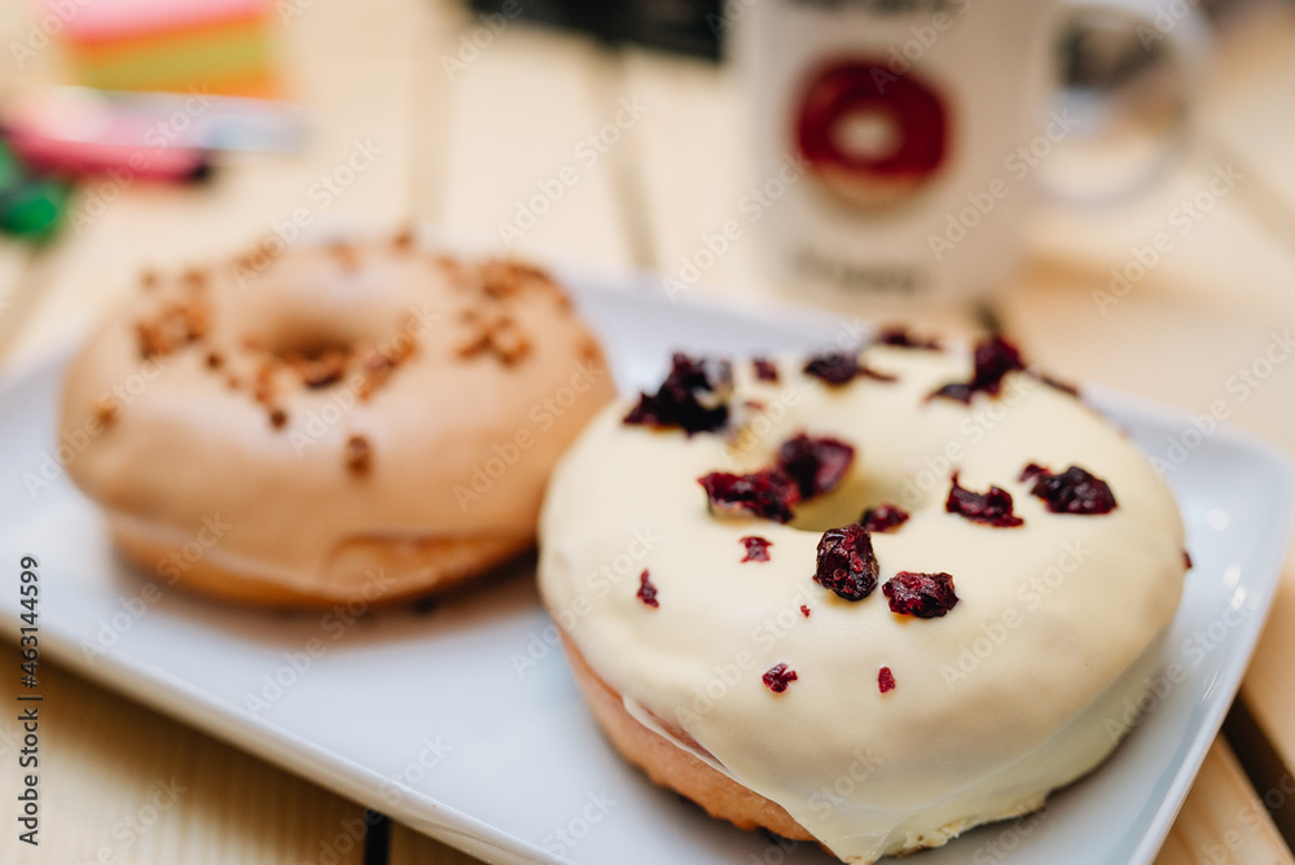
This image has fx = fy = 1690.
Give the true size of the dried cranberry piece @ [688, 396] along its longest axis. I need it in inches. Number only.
0.6

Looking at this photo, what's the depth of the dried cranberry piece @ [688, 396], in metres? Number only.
0.218

